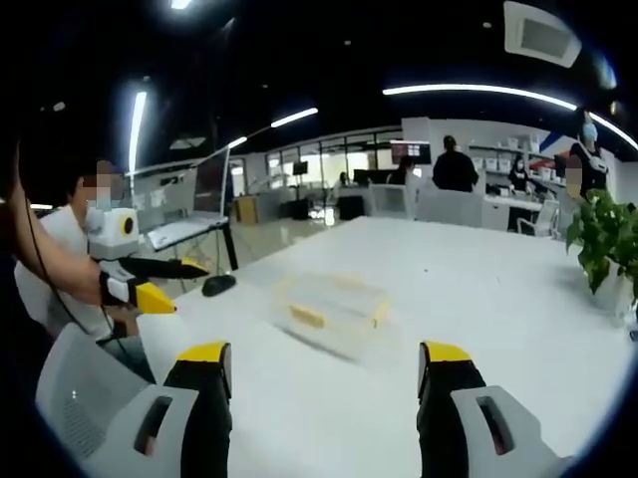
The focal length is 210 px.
How far are the table located at (498, 289) and the container located at (334, 307) from each other?
[a] 231 mm
[b] 1196 mm
[c] 400 mm
[d] 691 mm
-> c
Quick one: depth of the table located at (498, 289)?
[a] 729 mm
[b] 1452 mm
[c] 2893 mm
[d] 366 mm
-> d
Roughly how far is the spot at pixel (174, 194) from the spot at pixel (413, 350) in the actual scene?
[a] 11033 mm
[b] 23339 mm
[c] 5215 mm
-> c
Which is the far one, the spot at pixel (174, 194) or the container located at (334, 307)?
[a] the spot at pixel (174, 194)
[b] the container located at (334, 307)
-> a
